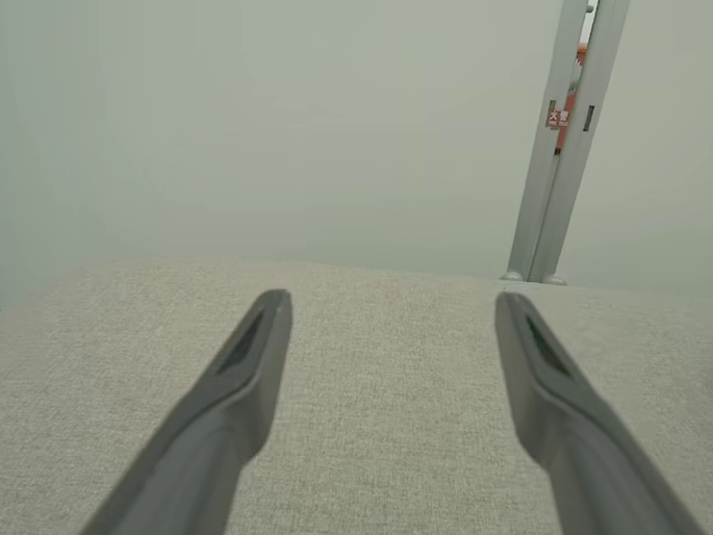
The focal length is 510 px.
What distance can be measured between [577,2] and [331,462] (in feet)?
2.083

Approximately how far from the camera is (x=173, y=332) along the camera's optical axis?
1.226 ft

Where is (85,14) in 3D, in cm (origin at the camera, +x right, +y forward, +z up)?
(-35.9, 68.2, 33.8)

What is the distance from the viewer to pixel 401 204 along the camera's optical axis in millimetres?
762

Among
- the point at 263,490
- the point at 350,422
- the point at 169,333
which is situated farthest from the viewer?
the point at 169,333

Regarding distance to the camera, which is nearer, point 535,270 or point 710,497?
point 710,497

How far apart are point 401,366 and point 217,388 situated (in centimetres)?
27.0

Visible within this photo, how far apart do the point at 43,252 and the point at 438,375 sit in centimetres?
78.1

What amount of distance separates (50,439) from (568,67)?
2.264ft

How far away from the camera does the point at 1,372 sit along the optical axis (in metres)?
0.338

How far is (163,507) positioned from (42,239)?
923 mm

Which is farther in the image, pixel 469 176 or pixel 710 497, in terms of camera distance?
pixel 469 176

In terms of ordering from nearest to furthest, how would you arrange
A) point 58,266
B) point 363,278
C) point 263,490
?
point 263,490 < point 363,278 < point 58,266

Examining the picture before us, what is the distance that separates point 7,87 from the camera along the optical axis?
73.6cm

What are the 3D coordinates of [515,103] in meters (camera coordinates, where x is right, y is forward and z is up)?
(0.216, 0.686, 0.223)

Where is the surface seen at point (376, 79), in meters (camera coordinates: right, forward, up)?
(0.027, 0.689, 0.253)

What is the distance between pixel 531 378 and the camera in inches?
3.22

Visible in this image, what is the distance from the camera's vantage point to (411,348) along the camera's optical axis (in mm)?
362

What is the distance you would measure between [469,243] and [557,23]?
1.038 ft

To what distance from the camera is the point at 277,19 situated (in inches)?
26.23

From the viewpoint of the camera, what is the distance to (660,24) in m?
0.626

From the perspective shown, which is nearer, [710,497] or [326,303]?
[710,497]

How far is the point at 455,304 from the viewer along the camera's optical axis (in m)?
0.430
